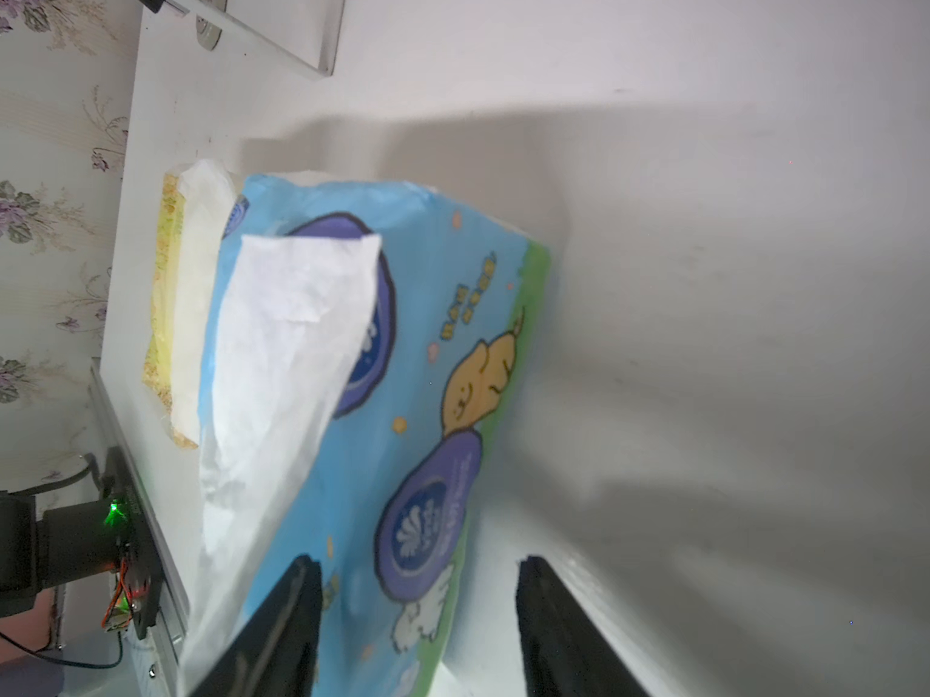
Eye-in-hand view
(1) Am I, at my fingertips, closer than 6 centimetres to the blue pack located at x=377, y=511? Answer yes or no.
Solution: Yes
